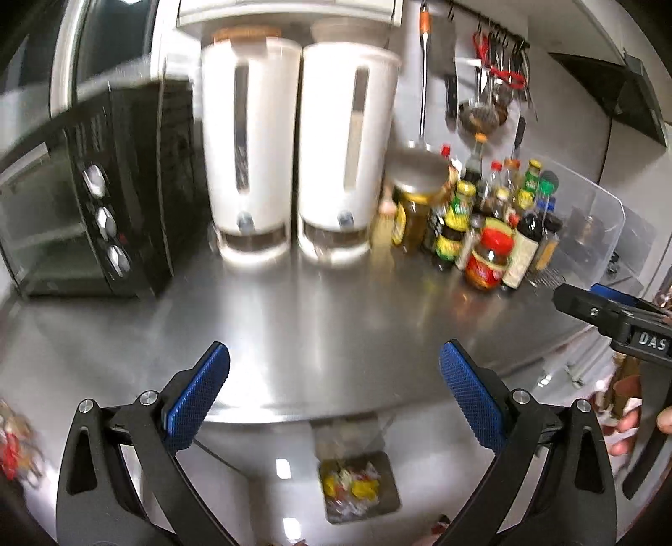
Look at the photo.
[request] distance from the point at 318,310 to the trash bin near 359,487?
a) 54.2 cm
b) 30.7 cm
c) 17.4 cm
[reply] a) 54.2 cm
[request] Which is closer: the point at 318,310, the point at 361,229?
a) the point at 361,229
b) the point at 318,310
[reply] b) the point at 318,310
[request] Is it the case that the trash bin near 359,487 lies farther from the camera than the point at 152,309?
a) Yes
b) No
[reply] a) Yes
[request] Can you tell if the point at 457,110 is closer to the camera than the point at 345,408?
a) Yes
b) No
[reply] b) No
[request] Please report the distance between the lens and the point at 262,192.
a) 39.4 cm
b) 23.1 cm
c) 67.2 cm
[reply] a) 39.4 cm
